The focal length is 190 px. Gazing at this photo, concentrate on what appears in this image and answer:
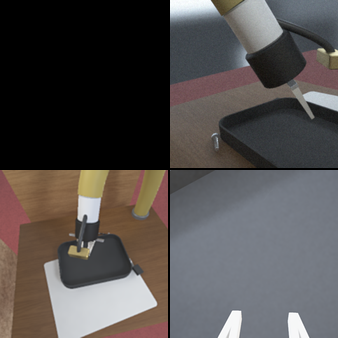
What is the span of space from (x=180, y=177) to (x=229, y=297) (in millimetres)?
95

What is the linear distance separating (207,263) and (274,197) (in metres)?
0.073

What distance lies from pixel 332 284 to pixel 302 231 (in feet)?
0.155

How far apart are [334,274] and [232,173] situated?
0.109 m

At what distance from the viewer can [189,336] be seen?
159 millimetres

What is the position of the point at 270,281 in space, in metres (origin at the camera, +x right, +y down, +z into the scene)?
(0.013, 0.022, 0.147)

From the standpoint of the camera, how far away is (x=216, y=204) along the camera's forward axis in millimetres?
145

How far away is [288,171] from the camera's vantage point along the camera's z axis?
13.7 cm

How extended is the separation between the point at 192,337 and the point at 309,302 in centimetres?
10.1

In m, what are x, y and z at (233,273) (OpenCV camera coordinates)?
(-0.016, 0.015, 0.149)

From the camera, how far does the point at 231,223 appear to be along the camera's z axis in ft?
0.477

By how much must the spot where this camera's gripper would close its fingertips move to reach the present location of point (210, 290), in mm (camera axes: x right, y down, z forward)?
(-40, 0, 64)

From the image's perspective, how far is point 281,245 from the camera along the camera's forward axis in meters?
0.143

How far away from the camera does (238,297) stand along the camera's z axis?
0.495 ft

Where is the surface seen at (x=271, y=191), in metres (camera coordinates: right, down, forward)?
(0.013, -0.047, 0.140)

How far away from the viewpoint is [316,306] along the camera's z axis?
0.146 meters

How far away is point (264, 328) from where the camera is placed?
15.2cm

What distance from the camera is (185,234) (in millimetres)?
150

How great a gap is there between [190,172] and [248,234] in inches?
2.29
